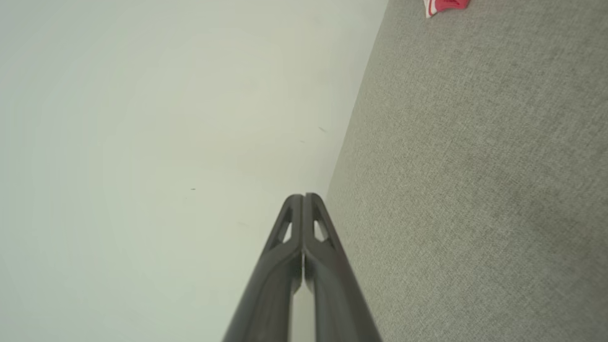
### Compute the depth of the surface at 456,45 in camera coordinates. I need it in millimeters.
That's 226 mm.

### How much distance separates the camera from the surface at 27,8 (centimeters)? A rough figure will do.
Looks like 48 cm.

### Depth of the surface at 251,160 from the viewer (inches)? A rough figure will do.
25 in or so.

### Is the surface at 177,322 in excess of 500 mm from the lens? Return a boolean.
True

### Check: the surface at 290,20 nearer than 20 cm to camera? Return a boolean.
False

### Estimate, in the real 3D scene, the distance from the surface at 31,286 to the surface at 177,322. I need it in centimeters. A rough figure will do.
Just about 34 cm.

